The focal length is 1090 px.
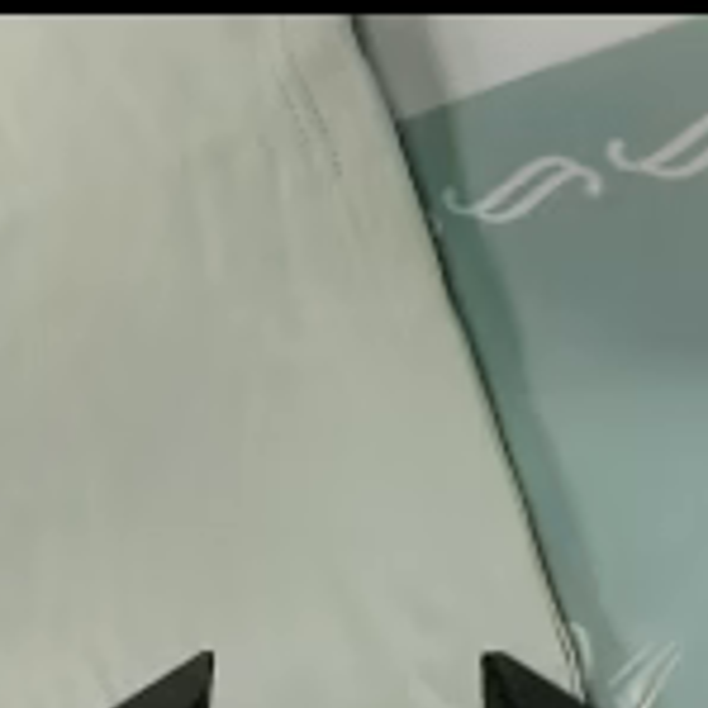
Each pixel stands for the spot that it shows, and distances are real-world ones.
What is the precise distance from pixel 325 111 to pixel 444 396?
0.07 meters

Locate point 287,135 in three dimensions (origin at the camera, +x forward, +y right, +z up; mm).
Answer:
(245, -15, 48)

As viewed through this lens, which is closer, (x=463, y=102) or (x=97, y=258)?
(x=463, y=102)

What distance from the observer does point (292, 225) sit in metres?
0.25

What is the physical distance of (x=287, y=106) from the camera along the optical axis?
0.24 m

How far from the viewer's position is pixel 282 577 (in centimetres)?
29.0

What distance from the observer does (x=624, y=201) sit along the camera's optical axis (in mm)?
200

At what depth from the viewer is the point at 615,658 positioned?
23.2 cm

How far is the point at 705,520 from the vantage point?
0.21m

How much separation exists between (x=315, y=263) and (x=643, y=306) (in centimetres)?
7.9

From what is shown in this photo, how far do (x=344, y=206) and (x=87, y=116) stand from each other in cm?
8.3

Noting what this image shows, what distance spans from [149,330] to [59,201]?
4.4 centimetres

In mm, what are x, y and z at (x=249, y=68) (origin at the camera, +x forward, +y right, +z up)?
(246, -23, 62)

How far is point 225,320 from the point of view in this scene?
0.28 meters

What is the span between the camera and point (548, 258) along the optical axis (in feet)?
0.70

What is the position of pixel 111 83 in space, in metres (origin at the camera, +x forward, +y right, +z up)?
(0.275, -0.059, 0.066)

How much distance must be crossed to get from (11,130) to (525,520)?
178 mm

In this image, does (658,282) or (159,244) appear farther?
(159,244)

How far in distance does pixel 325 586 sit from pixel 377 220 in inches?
3.93

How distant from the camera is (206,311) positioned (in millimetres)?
279

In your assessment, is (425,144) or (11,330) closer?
(425,144)
